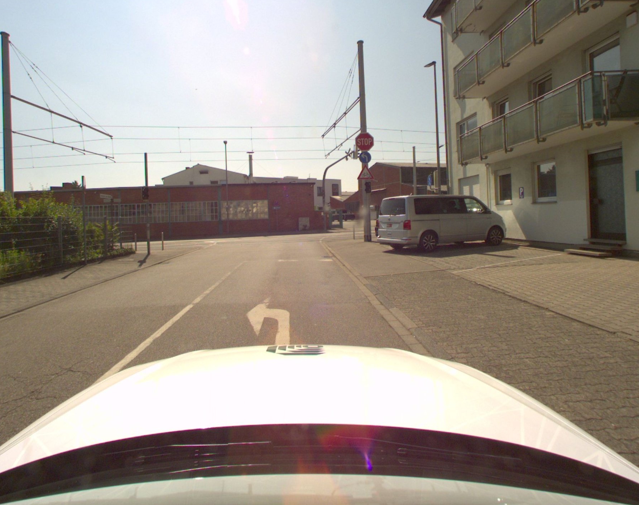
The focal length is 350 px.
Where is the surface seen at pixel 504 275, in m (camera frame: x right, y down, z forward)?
(3.74, 0.43, 7.59)

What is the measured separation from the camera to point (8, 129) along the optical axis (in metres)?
13.3

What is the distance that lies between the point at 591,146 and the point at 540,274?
16.7 ft

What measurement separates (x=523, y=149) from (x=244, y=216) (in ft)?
91.3

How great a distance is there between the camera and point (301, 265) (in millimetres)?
10985

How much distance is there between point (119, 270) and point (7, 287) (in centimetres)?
302

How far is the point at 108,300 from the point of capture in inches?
258

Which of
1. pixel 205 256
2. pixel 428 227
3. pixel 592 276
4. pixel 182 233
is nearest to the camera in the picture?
pixel 592 276

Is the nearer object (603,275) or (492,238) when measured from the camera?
(603,275)

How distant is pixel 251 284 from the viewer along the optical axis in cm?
783

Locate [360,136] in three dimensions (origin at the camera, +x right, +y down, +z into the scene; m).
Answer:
(1.93, -5.59, 16.59)

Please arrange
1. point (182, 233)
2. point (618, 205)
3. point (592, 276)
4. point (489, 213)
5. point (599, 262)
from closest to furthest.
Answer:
point (592, 276)
point (599, 262)
point (618, 205)
point (489, 213)
point (182, 233)

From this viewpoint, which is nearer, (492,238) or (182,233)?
(492,238)

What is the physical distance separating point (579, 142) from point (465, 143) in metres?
4.31

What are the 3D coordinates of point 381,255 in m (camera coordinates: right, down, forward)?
(1.99, 0.06, 11.96)

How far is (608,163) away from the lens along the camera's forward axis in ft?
32.0

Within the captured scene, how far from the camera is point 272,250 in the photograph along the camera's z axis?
15.7m

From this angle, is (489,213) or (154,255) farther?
(154,255)

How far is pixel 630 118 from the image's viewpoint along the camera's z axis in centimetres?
836

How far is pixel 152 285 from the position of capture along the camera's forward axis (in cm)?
794

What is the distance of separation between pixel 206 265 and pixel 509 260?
8.75 m

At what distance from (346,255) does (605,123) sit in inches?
310

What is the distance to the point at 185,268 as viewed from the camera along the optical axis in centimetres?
1063
